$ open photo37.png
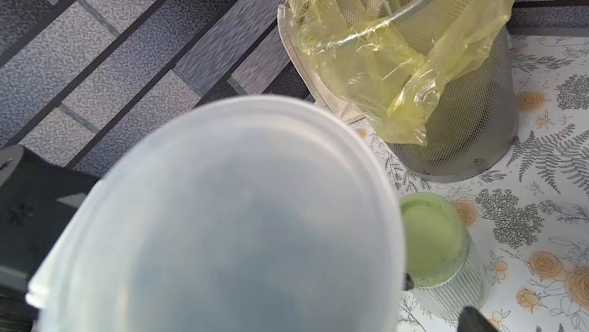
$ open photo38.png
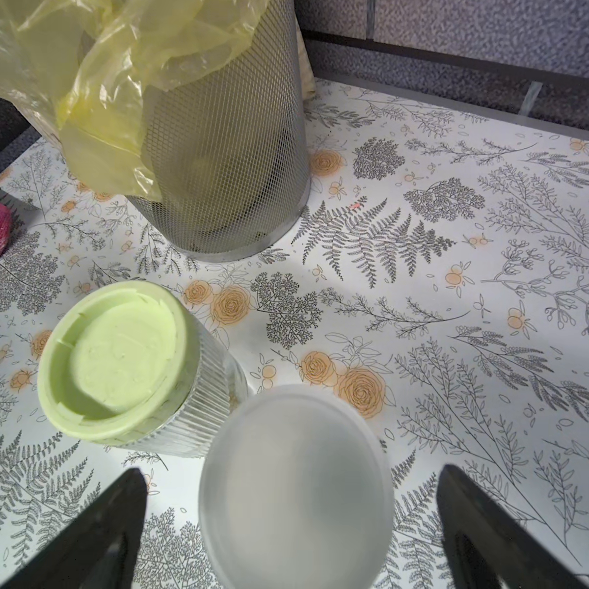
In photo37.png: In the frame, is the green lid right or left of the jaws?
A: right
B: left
A
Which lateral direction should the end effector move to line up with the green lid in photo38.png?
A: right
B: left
B
